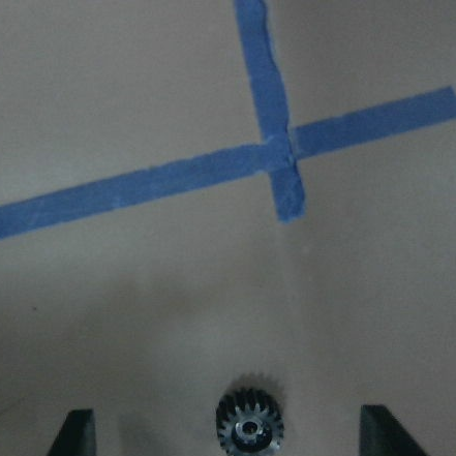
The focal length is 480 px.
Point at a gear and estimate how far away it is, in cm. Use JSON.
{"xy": [250, 424], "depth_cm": 16.0}
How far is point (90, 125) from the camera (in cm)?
14.3
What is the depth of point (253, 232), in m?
0.151
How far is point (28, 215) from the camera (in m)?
0.148
